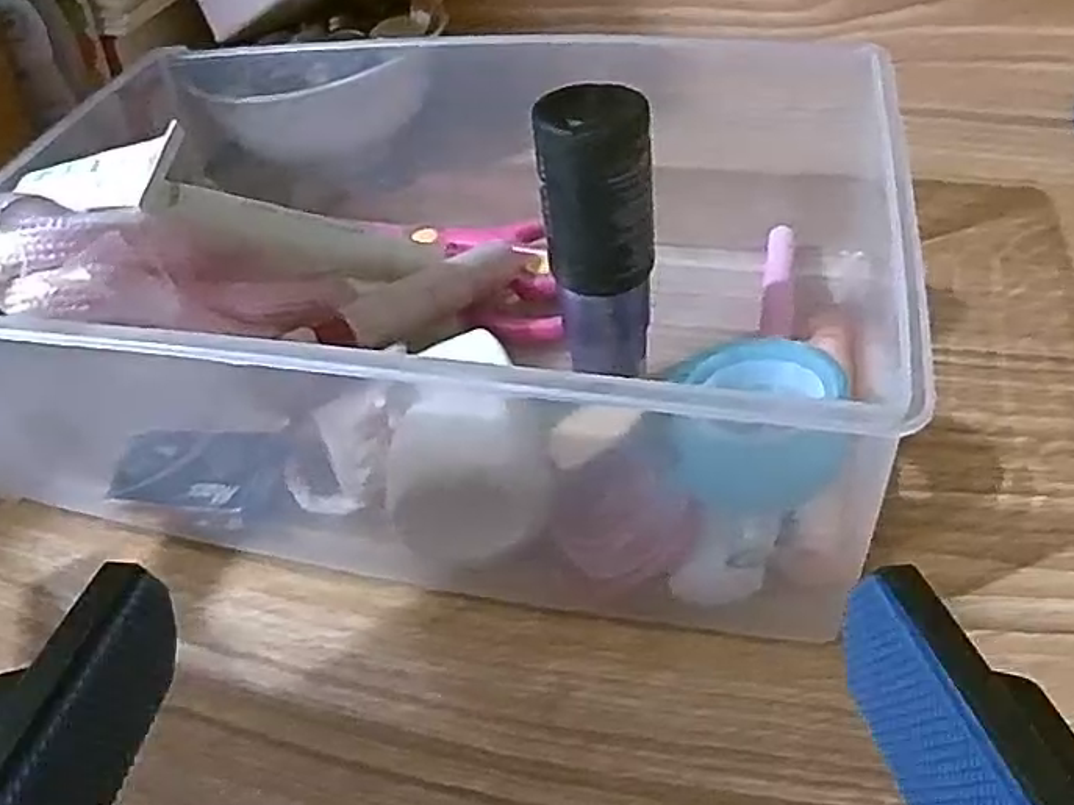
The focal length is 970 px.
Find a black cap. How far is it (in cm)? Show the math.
Pixel: (597, 228)
Edge pixels: (589, 85), (598, 296)
Apparent span = √((598 - 589)² + (296 - 85)²) = 211 px
Actual span ≈ 4.8 cm
Distance = focal length · actual span / apparent span = 970 · 4.8 / 211 = 22.1 cm
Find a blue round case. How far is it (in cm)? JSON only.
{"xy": [743, 408], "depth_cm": 15.5}
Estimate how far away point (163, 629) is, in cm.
10.9
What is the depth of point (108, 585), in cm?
10.4
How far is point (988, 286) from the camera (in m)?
0.284
